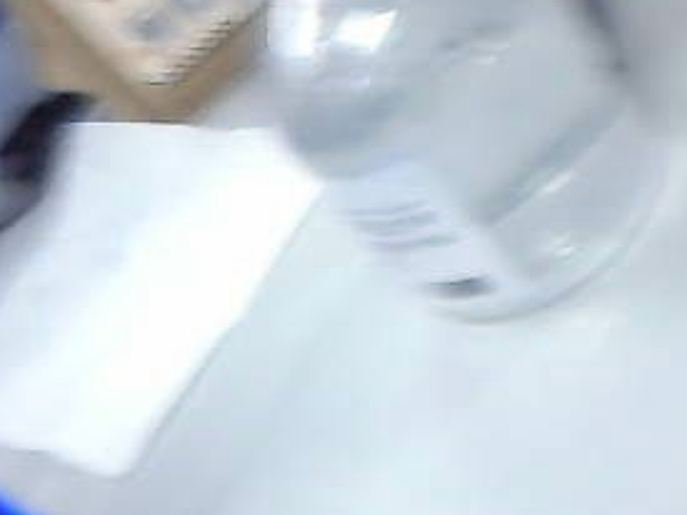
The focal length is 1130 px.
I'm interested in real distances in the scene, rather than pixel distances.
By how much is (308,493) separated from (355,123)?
4.27 inches

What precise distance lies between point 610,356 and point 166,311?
0.209m

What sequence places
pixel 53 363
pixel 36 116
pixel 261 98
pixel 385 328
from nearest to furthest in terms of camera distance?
pixel 385 328 → pixel 53 363 → pixel 261 98 → pixel 36 116

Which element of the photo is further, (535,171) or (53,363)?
(53,363)

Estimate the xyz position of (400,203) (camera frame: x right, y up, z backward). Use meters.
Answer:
(0.015, 0.014, -0.288)

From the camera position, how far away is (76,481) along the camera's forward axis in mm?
404

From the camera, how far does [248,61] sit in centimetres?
55.2

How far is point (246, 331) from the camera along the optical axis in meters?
0.398

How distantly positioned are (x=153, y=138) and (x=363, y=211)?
0.294 m

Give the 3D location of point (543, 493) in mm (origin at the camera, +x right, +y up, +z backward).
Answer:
(47, -56, -268)

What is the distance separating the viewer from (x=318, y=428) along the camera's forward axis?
0.338 m

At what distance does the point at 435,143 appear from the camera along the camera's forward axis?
27.8 cm

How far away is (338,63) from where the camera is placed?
27.8cm

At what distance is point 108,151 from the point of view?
59.4 cm

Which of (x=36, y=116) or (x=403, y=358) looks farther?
(x=36, y=116)

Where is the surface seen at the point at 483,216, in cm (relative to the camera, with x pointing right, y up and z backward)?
(3.6, 1.1, -28.9)

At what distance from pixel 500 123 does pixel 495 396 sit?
7.3 centimetres

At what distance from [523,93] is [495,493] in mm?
99

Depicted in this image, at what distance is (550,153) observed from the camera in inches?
11.37

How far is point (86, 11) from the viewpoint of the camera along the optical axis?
541mm

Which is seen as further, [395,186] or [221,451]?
[221,451]

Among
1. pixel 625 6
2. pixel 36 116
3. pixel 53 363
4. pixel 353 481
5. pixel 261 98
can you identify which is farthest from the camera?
pixel 36 116

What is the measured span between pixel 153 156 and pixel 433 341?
264mm
